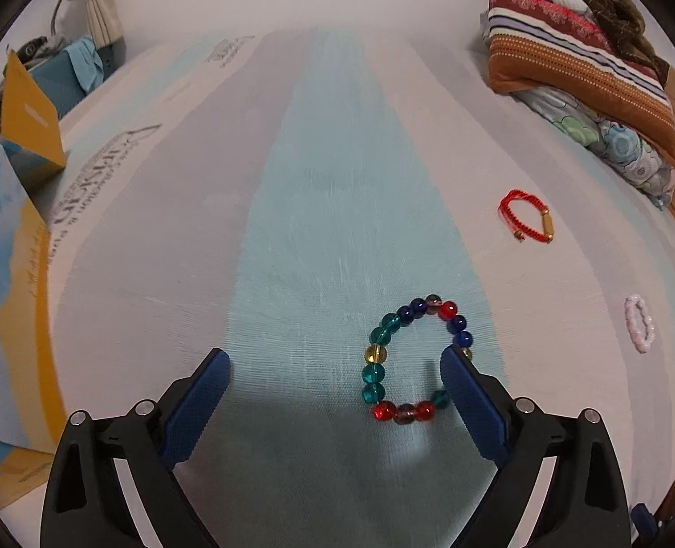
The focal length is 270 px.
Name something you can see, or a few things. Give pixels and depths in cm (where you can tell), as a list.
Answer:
- striped mattress (337, 186): 20.2 cm
- red cord bracelet (526, 217)

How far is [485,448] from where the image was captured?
0.208 ft

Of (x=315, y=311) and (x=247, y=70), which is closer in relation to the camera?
(x=315, y=311)

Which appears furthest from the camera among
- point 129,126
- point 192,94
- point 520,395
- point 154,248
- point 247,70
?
point 247,70

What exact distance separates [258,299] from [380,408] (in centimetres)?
8.3

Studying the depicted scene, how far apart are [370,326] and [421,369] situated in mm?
34

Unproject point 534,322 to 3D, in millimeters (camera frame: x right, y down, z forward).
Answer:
(127, 31, 142)

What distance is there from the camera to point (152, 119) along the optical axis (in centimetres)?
29.7

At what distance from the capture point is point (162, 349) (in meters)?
0.119

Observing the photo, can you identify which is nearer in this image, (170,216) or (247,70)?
(170,216)

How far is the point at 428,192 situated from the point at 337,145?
0.324 feet

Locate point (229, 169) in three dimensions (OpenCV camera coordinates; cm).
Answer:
(-9.3, -9.0, 21.1)

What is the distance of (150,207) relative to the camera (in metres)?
0.180

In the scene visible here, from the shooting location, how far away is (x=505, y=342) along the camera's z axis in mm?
134

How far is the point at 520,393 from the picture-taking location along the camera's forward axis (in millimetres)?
116

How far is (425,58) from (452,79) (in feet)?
0.450

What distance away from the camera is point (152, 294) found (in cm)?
13.7

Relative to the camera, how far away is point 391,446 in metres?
0.103
